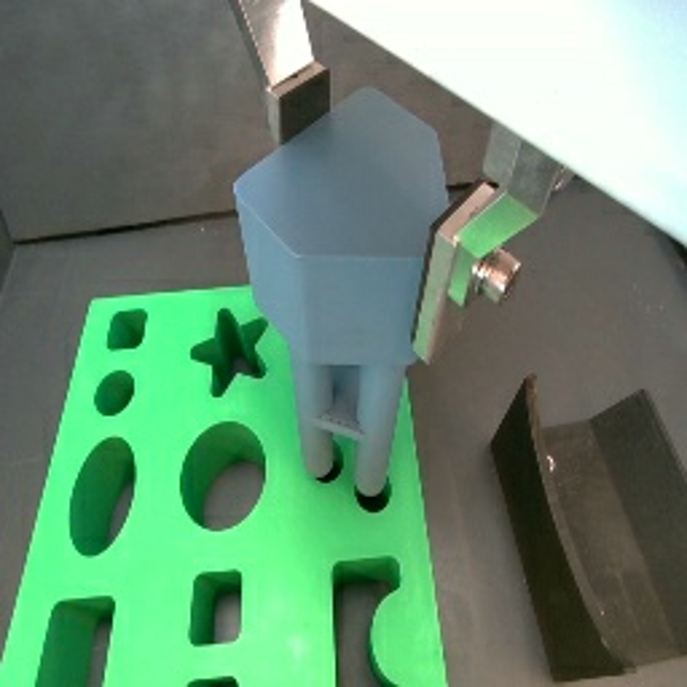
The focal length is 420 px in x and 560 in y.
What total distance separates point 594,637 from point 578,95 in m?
0.22

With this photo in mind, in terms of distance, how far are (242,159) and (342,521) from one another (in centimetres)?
28.4

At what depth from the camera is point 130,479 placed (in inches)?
11.98

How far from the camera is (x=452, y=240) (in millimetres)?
111

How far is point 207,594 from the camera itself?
0.25 meters

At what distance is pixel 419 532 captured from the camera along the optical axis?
0.24 metres

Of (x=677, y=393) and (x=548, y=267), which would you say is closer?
(x=677, y=393)

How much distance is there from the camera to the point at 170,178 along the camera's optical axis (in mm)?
406

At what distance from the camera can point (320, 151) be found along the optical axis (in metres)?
0.15

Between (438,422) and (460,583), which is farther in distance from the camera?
(438,422)

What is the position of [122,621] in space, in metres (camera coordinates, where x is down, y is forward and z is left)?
(0.111, 0.224, 0.115)

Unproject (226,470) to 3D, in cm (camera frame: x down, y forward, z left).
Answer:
(6.8, 30.7, 8.0)

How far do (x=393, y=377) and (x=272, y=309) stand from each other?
5.6 centimetres

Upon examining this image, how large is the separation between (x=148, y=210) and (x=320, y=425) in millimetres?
288

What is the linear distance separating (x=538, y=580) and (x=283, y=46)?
26.5cm

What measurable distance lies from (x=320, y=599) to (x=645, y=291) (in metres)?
0.35

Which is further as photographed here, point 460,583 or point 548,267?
point 548,267

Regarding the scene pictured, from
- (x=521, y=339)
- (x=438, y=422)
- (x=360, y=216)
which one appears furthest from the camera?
(x=521, y=339)

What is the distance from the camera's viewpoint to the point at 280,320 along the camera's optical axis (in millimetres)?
163

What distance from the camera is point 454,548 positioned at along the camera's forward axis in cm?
28.6

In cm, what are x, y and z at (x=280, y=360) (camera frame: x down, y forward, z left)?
(0.8, 29.2, 3.8)

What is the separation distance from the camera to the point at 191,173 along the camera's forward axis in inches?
16.00

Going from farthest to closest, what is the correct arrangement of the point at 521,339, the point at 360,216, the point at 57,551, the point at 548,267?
the point at 548,267 → the point at 521,339 → the point at 57,551 → the point at 360,216
